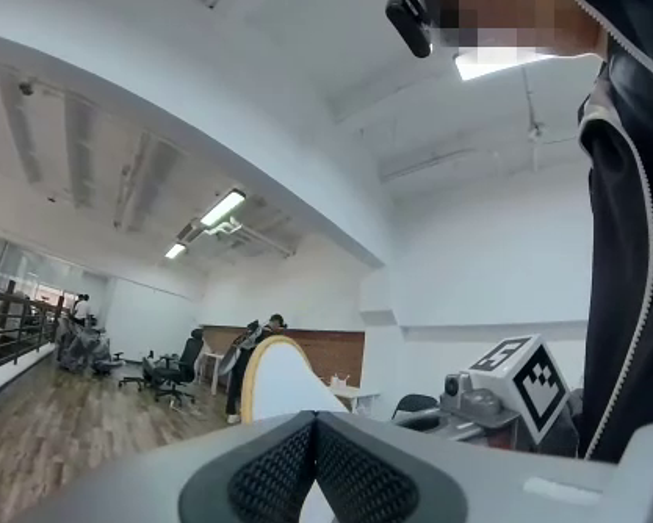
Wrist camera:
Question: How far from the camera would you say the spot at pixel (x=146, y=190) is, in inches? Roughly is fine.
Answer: About 143 in.

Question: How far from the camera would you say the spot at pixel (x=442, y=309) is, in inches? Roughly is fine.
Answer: About 87 in.

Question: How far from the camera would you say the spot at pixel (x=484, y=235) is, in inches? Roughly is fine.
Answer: About 87 in.

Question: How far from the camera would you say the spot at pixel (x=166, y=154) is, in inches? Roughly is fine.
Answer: About 114 in.

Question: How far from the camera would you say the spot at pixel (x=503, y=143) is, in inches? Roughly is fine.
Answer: About 80 in.

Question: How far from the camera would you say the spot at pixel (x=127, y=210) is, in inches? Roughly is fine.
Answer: About 157 in.

